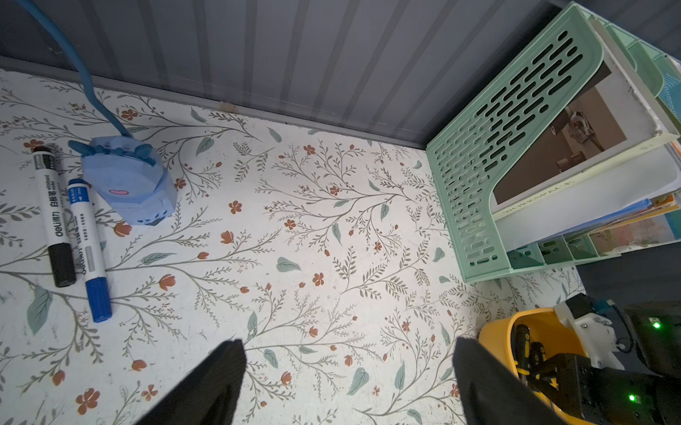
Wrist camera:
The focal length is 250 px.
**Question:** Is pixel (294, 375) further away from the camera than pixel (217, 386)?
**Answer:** Yes.

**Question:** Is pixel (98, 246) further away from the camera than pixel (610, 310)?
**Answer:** No.

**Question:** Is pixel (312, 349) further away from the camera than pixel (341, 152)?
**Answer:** No.

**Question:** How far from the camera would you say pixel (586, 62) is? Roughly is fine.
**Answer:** 27 cm.

